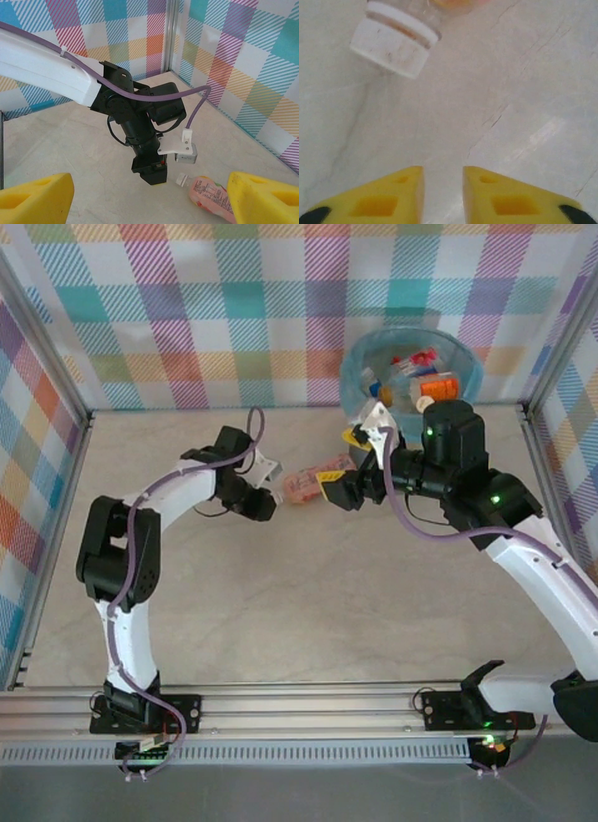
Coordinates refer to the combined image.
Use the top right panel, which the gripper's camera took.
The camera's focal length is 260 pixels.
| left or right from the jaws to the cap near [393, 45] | Left. |
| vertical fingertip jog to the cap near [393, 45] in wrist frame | Up: 0.044 meters. |
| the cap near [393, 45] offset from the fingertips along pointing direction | 0.019 meters. |
